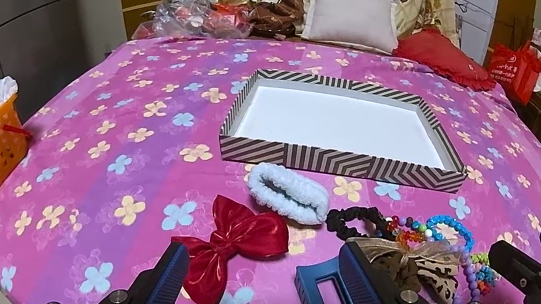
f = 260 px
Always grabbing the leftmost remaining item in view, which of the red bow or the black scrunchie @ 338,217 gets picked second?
the black scrunchie

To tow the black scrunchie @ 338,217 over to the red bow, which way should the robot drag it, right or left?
left

